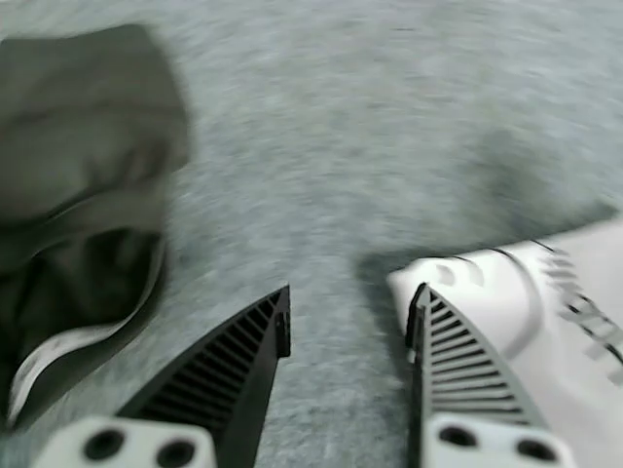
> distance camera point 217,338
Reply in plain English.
The depth of point 217,338 is 10.5 cm.
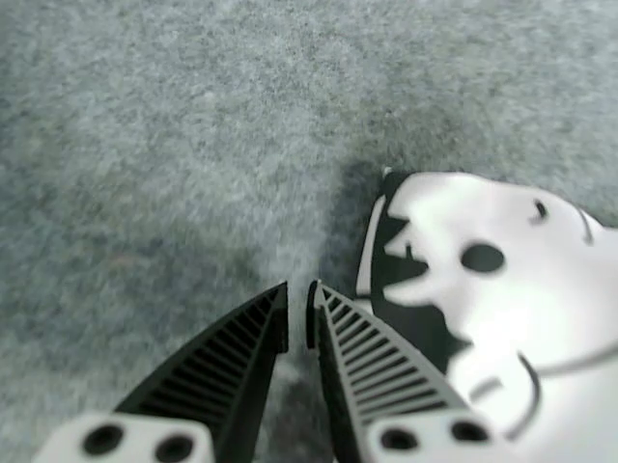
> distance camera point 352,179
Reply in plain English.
The depth of point 352,179 is 15.2 cm.
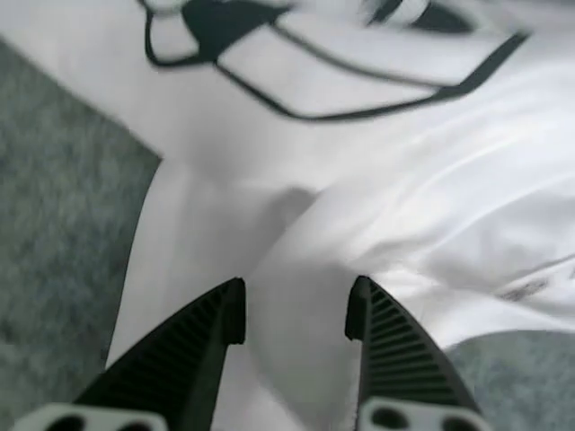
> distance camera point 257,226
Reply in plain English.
The depth of point 257,226 is 15.0 cm.
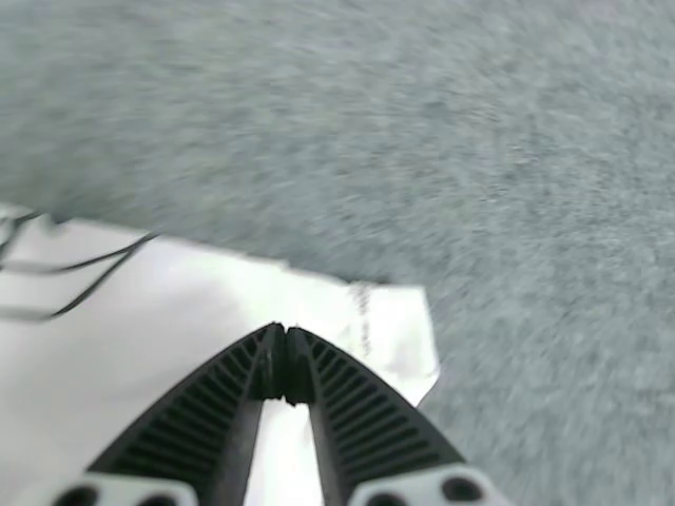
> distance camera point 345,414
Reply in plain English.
The depth of point 345,414 is 9.6 cm.
